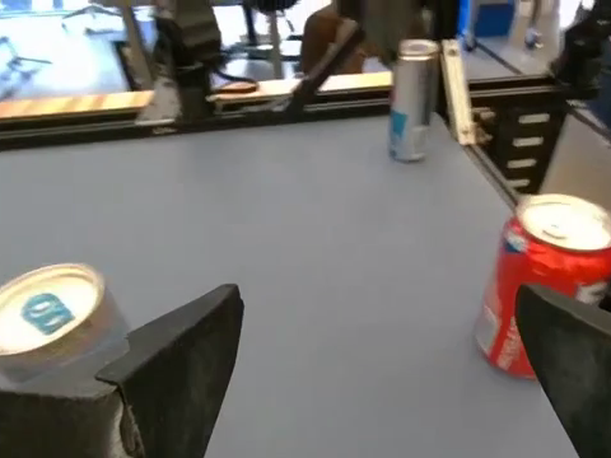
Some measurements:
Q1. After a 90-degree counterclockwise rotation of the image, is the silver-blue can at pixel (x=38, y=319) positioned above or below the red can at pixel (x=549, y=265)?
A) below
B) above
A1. A)

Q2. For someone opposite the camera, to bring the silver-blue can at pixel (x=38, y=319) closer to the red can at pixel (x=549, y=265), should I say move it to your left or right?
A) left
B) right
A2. A)

